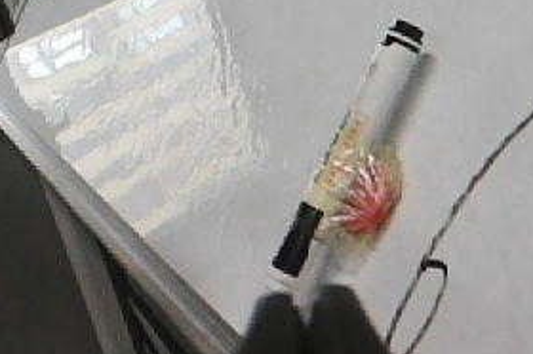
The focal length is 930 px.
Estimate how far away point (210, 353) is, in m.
0.420
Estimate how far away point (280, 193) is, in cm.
42.8
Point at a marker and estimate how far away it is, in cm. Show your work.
Pixel: (381, 90)
Edge pixels: (290, 275), (414, 26)
Apparent size = √((414 - 290)² + (275 - 26)²) = 278 px
Actual size ≈ 10.8 cm
Depth = focal length · actual size / apparent size = 930 · 10.8 / 278 = 36.1 cm
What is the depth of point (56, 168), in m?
0.672
